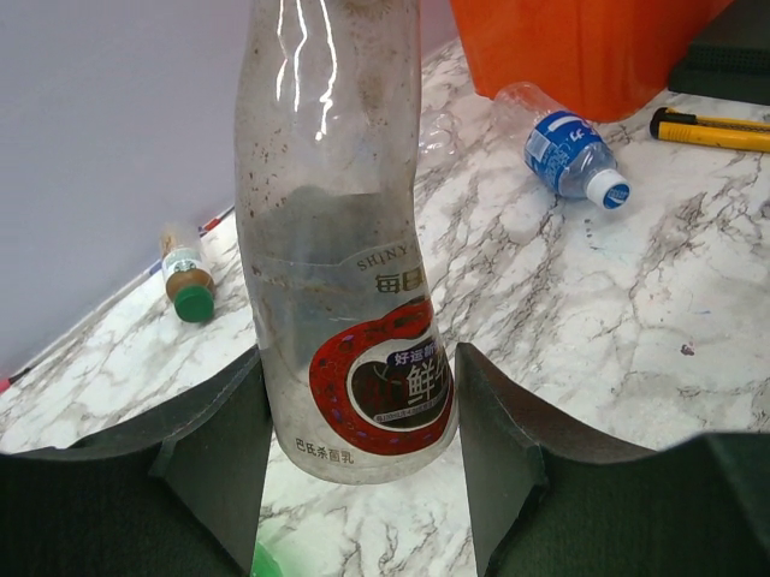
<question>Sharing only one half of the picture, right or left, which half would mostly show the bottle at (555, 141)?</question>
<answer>Right</answer>
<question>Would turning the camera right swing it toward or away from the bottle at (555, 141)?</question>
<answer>Toward</answer>
